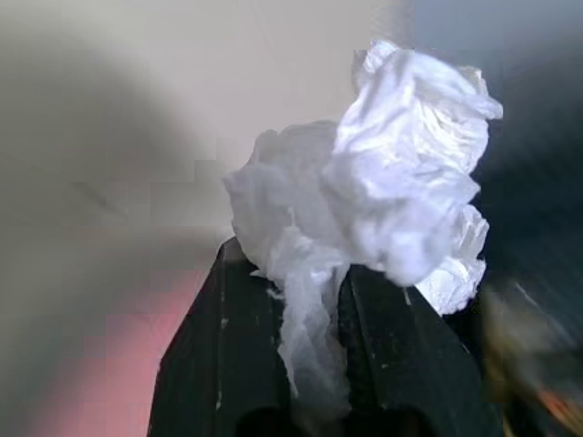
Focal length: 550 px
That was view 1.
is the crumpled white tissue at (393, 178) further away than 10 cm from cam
No.
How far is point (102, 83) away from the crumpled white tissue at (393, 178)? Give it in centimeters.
16 cm.
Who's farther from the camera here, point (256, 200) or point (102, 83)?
Point (102, 83).
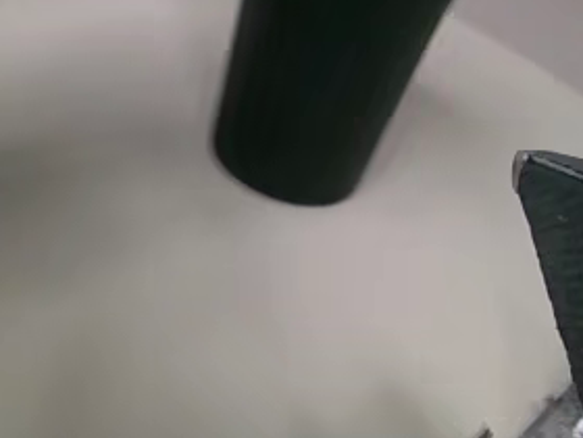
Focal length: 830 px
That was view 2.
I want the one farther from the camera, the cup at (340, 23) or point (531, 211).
The cup at (340, 23).
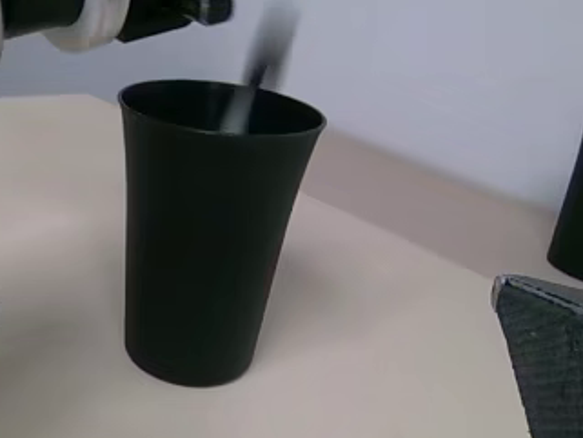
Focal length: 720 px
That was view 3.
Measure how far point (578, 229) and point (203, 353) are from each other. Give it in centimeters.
31 cm.
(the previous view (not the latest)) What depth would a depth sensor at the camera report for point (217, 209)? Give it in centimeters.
28 cm.
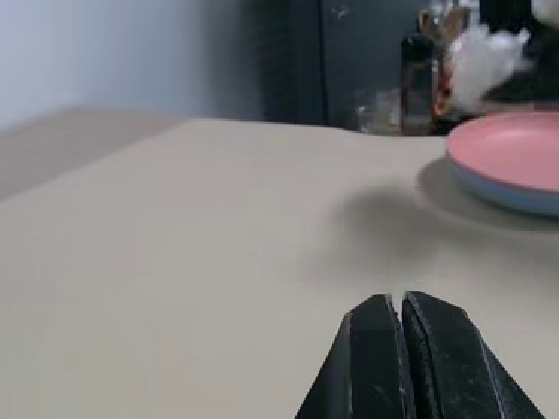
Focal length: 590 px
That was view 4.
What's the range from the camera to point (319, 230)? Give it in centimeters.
43 cm.
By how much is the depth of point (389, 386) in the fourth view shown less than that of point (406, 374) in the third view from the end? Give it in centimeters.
17 cm.
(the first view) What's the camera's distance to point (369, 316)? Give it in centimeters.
7 cm.
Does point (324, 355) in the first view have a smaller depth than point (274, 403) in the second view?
Yes.
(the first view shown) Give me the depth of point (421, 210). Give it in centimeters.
8 cm.
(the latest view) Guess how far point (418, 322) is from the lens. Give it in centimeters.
8 cm.
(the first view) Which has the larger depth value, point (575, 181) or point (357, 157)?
Point (575, 181).
